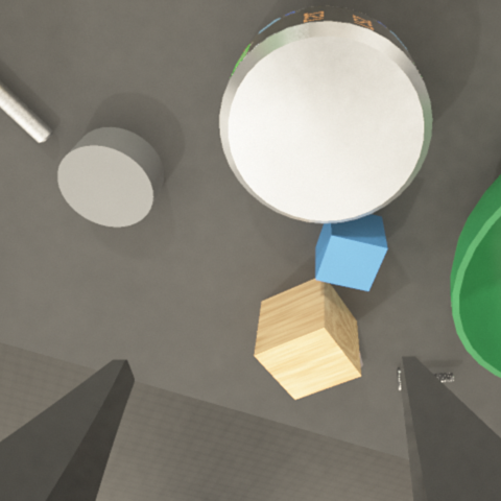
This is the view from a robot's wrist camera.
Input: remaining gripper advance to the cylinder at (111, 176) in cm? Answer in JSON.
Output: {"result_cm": 12.4}
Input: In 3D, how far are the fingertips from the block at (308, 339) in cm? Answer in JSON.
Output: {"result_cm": 14.5}
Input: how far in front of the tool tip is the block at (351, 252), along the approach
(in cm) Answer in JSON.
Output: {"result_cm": 11.9}
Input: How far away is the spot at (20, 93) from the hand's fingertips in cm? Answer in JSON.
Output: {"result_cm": 19.0}
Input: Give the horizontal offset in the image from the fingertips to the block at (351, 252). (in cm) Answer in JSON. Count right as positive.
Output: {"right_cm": 2.5}
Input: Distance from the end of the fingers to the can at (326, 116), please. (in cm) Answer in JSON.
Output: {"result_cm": 11.3}
